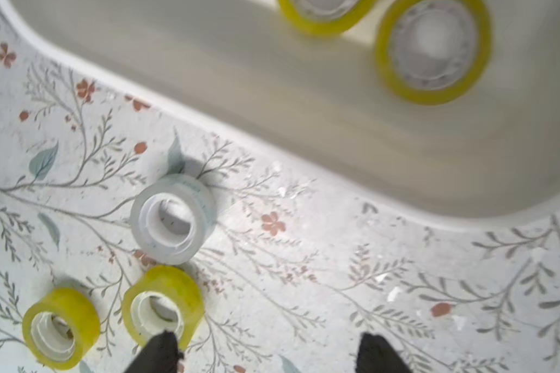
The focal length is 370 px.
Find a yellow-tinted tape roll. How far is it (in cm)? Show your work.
Position in the image: (60, 323)
Endpoints: (33, 353), (91, 303)
Size in the image = √((91 - 33)² + (353 - 303)²) = 77 px
True size ≈ 5.1 cm
Distance from the camera = focal length × true size / size in the image = 370 × 5.1 / 77 = 24.5 cm
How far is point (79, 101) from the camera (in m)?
0.224
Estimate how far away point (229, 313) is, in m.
0.234
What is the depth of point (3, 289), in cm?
27.1
